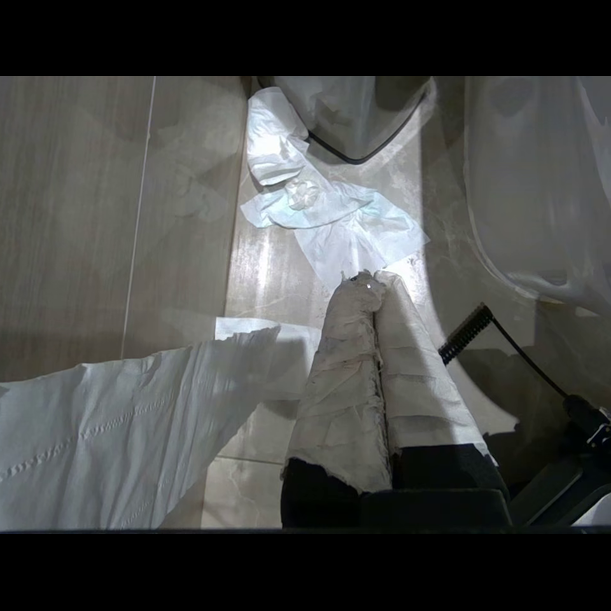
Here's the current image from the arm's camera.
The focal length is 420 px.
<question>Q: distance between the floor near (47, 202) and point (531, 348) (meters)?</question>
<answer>about 0.605 m</answer>
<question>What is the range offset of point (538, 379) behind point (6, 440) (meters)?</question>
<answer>about 0.487 m</answer>
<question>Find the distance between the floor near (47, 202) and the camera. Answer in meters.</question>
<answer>about 0.244 m</answer>
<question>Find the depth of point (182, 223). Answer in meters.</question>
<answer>about 0.437 m</answer>
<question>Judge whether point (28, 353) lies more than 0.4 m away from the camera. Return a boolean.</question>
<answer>false</answer>
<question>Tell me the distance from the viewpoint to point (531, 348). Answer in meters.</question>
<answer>about 0.587 m</answer>
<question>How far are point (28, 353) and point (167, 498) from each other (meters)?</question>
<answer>about 0.116 m</answer>
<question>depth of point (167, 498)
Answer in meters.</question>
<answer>about 0.222 m</answer>
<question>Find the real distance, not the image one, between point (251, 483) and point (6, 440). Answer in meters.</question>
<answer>about 0.572 m</answer>
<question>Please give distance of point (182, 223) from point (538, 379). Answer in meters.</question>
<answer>about 0.531 m</answer>
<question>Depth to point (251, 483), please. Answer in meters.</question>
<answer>about 0.618 m</answer>
